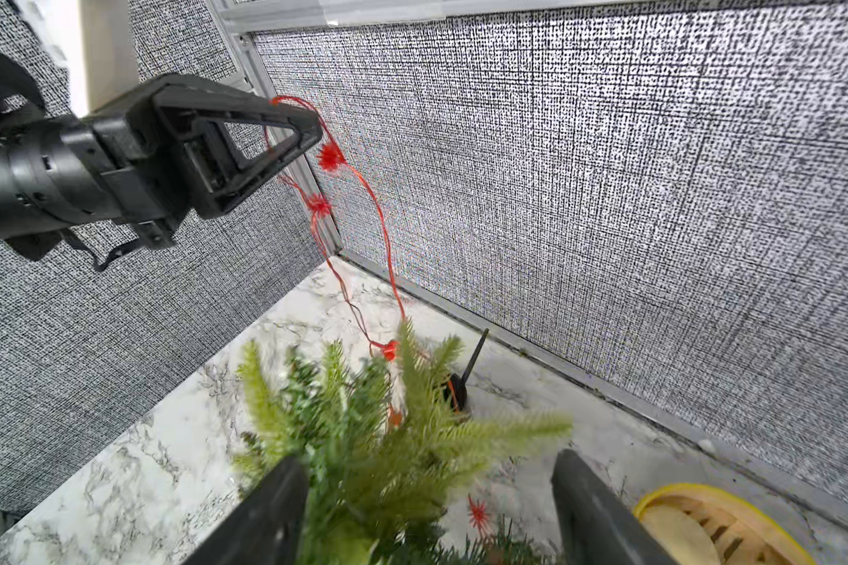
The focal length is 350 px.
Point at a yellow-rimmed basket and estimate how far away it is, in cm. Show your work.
Position in the image: (749, 536)
Edge pixels: (729, 561), (757, 508)
Size in the image = √((757 - 729)² + (561 - 508)²) = 60 px
Real size ≈ 5.5 cm
Distance = focal length · real size / size in the image = 350 · 5.5 / 60 = 32.1 cm
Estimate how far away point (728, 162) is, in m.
0.263
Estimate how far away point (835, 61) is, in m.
0.200
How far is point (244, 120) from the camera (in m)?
0.184
